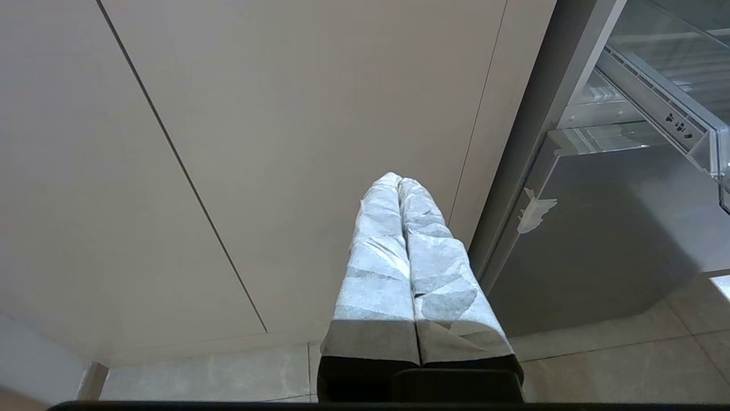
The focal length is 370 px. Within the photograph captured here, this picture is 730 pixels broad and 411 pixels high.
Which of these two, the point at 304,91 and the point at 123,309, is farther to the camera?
the point at 123,309

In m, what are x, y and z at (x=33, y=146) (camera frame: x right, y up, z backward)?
(-0.427, 0.078, -0.502)

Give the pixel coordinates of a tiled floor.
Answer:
(628, 365)

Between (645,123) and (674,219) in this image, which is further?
(674,219)

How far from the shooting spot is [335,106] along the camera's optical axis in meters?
0.525

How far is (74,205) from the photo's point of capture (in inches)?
23.30

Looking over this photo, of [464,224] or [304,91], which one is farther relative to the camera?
[464,224]

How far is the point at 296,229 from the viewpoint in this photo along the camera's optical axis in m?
0.719

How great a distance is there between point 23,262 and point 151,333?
36.8 cm

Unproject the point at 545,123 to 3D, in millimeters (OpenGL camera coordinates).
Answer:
(292, 129, -587)

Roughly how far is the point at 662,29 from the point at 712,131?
202 mm

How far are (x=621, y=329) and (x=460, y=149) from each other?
1.000 meters

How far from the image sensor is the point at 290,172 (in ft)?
1.987

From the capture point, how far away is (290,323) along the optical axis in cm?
103.2

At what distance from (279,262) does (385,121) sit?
15.66 inches

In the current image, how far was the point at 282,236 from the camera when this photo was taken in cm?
73.1

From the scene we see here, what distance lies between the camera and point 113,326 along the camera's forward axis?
0.905 meters

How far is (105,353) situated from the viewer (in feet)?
3.310
